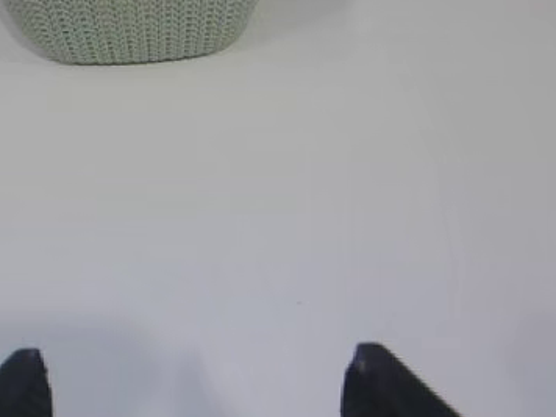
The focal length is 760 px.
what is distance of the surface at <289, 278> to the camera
0.354 m.
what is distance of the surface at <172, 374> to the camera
0.324 m.
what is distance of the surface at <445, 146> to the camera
0.402 m.
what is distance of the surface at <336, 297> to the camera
0.350 m.
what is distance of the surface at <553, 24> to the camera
0.455 m.
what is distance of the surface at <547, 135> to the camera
0.411 m.
